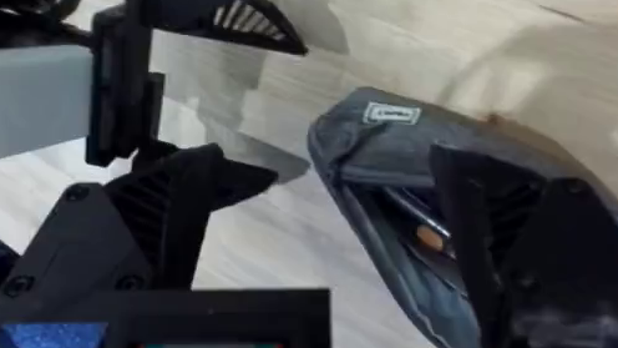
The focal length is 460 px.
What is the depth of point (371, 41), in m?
0.361
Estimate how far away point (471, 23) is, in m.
0.330
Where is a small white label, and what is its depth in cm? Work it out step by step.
Pixel: (380, 112)
Endpoints: (365, 112), (420, 114)
Size in the image = √((420 − 365)² + (114 − 112)²) = 55 px
Physical size ≈ 3.8 cm
Depth = focal length × physical size ÷ size in the image = 460 × 3.8 ÷ 55 = 31.8 cm
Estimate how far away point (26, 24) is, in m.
0.284
